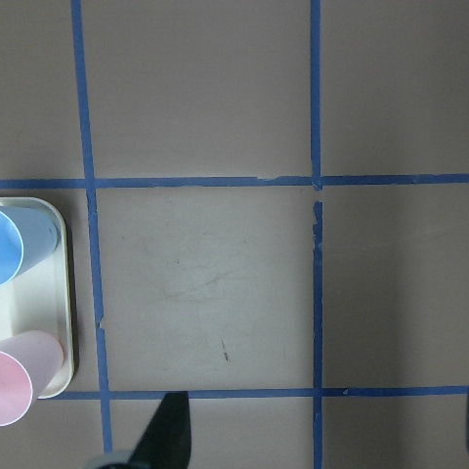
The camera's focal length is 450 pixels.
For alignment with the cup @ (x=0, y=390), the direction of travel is left.
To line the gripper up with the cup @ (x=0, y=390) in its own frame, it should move 31.3cm to the left and 13.4cm down.
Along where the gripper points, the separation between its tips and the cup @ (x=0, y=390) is 28.7cm.
